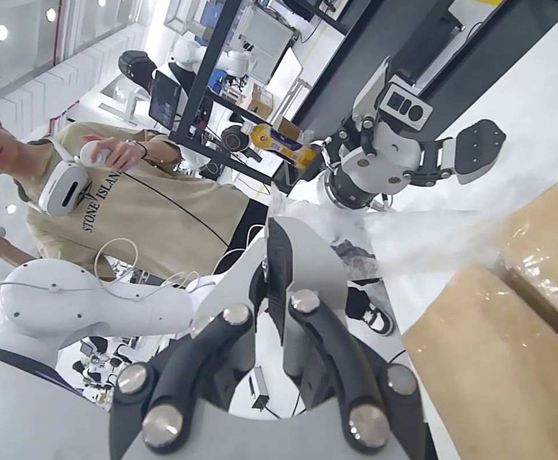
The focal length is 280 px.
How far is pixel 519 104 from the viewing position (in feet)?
1.30

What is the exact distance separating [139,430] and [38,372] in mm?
362

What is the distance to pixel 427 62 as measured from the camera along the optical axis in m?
1.32

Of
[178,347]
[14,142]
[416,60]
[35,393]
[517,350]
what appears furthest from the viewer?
[416,60]

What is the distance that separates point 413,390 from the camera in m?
0.06

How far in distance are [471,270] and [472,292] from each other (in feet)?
0.06

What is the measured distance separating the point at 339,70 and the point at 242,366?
0.86 metres

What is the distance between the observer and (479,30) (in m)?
0.75

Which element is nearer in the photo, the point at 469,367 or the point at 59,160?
the point at 469,367

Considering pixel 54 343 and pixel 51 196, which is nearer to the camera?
pixel 54 343

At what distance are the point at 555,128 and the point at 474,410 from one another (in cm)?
39.2

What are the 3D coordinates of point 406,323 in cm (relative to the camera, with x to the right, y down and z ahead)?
(21.5, 16.3, 46.1)

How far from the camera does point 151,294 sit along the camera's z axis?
0.47 meters

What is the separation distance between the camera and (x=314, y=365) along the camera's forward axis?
0.259 feet

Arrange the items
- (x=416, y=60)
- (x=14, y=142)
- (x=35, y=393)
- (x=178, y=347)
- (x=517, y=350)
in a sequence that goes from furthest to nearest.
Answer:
1. (x=416, y=60)
2. (x=14, y=142)
3. (x=35, y=393)
4. (x=517, y=350)
5. (x=178, y=347)

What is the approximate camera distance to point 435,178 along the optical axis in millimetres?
265

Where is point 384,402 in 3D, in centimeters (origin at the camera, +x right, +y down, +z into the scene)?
(2.4, 4.0, 6.3)

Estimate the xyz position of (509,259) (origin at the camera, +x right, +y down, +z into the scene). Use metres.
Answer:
(0.181, 0.025, 0.206)

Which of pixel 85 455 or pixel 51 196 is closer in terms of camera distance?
pixel 85 455

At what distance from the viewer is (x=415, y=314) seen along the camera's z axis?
1.485 ft

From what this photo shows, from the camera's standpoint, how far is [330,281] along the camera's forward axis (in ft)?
0.32

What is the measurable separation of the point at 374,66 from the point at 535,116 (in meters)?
0.33

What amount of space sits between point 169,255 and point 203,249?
9.3cm
